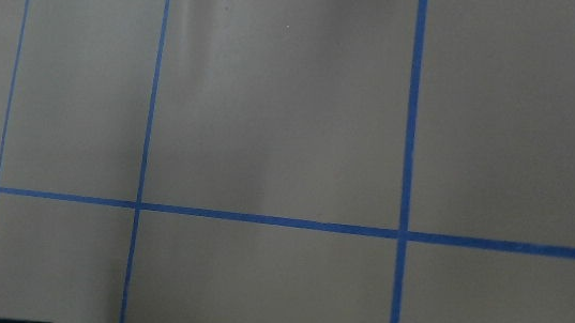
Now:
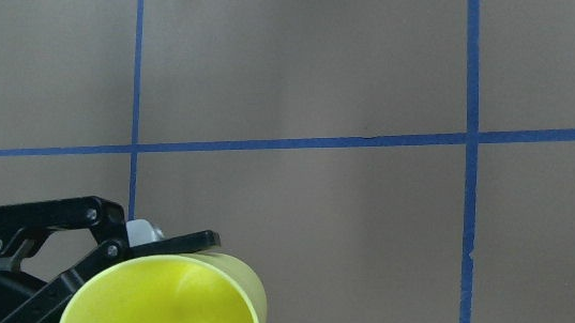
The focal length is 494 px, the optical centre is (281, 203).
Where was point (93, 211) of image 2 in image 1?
moved
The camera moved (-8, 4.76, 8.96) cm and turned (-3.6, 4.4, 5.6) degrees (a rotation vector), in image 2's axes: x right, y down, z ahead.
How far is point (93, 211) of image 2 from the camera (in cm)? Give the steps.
Match in image 1: it moved, so can't triangulate
Depth by eye ≈ 20.8 cm
